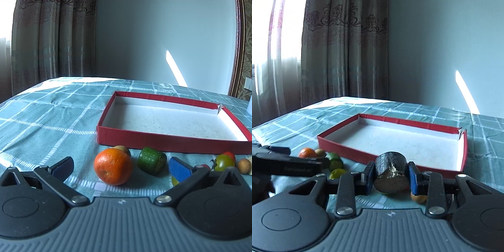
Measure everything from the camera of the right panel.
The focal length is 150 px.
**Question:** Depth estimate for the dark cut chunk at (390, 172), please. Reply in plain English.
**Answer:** Roughly 11.5 centimetres from the viewpoint.

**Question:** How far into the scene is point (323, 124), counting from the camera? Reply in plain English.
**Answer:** Approximately 50.7 centimetres.

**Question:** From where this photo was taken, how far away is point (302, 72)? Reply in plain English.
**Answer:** I'd say 90.6 centimetres.

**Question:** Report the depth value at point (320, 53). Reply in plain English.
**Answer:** 97.8 centimetres from the camera.

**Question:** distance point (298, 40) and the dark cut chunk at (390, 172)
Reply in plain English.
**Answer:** Close to 106.9 centimetres.

